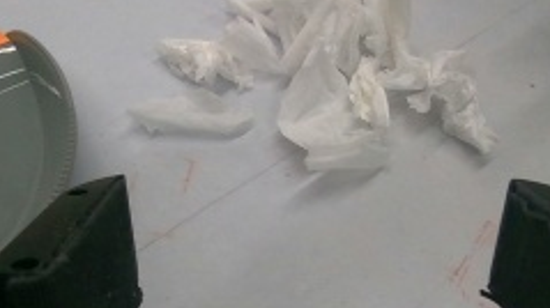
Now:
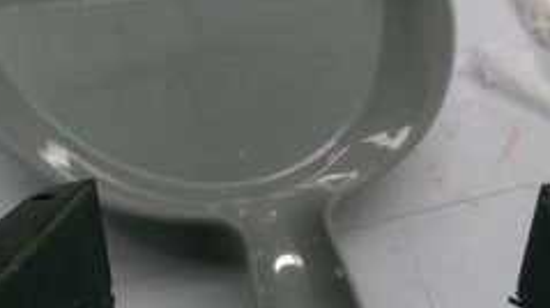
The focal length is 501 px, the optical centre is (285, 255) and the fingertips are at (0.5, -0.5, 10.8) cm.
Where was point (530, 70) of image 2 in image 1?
[184, 109]
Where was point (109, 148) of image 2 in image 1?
out of view
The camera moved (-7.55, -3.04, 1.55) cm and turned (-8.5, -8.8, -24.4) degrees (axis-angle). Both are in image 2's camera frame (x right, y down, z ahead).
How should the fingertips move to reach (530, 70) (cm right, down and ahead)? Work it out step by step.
Same point in image 1: (184, 109)
Lens distortion: small
Corrected for the turn = (184, 109) rotated by (8.5, 8.8, 24.4) degrees = (345, 14)
Disparity in x = 345 - 530 = -185 px
Pixels from centre = 345 - 285 = 60 px
Depth = (focal length * move right - pixels from centre * move ahead) / disparity = (501 * (-7.55) - 60 * 1.55) / (-185) = (-3782.55 - 93) / (-185) = -3875.55 / (-185) = 20.9 cm
Right of the camera = (x - centre x) * depth / focal length = (530 - 285) * 20.9 / 501 = 10.2 cm
Down from the camera = (y - centre y) * depth / focal length = (70 - 255) * 20.9 / 501 = -7.7 cm
Offset = (right, down, depth) - fingertips = (10.2, -7.7, 20.9) - (0.5, -0.5, 10.8) = (9.7, -7.2, 10.1) cm
Between the fingers? no
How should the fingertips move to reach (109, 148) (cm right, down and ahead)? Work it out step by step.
Same point in image 1: out of view, so can't triangulate
Depth by eye: about 17.2 cm
Right of the camera = (x - centre x) * depth / focal length = (109 - 285) * 17.2 / 501 = -6.0 cm
Down from the camera = (y - centre y) * depth / focal length = (148 - 255) * 17.2 / 501 = -3.7 cm
Offset = (right, down, depth) - fingertips = (-6.0, -3.7, 17.2) - (0.5, -0.5, 10.8) = (-6.5, -3.2, 6.4) cm
Between the fingers? no
